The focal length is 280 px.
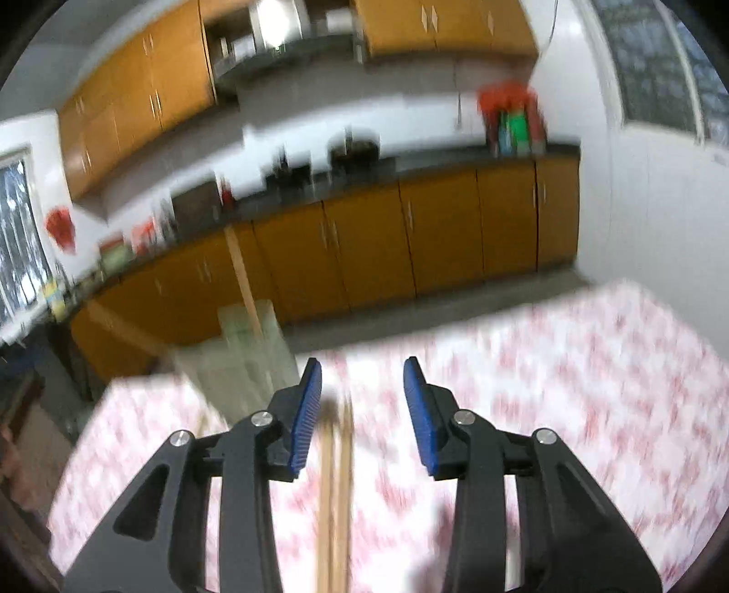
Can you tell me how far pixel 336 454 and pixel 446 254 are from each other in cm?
131.4

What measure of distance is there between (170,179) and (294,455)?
2.333 meters

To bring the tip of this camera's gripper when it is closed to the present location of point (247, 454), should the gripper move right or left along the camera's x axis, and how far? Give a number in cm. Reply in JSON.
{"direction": "left", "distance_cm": 3.2}

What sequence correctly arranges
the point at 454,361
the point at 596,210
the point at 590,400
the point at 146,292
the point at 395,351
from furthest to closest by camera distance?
the point at 146,292 > the point at 596,210 > the point at 395,351 > the point at 454,361 > the point at 590,400

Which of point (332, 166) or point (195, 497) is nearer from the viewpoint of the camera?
point (195, 497)

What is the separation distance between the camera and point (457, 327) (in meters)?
1.351

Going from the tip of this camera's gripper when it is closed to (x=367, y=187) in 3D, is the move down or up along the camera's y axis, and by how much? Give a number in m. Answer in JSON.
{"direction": "up", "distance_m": 0.560}

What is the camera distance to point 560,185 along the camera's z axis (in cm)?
123.3

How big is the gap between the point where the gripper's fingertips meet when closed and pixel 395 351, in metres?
0.294

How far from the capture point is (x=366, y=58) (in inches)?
49.06

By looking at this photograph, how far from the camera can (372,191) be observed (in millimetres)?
1269

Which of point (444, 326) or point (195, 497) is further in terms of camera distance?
point (444, 326)

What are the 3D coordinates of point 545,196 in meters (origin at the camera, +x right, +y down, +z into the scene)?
(1.039, -0.574, 1.273)

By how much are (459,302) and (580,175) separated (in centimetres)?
113.8

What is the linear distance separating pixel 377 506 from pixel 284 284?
1.362 metres

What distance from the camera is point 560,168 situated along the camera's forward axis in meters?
1.184

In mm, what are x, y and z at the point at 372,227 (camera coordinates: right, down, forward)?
(51, -347, 1353)

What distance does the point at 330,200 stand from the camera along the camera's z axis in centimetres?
128.0

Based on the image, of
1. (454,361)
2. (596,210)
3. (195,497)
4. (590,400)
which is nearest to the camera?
(195,497)

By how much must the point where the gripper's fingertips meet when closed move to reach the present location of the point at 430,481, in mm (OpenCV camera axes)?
(67, 148, 103)

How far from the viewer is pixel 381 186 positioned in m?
1.259

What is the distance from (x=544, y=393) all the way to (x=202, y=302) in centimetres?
171.6

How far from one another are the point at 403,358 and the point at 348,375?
0.083 meters

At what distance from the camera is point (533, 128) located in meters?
1.339

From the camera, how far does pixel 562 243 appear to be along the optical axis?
1412 millimetres

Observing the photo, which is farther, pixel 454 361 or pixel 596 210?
pixel 596 210

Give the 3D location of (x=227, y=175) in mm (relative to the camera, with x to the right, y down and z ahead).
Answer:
(-949, -856, 1673)
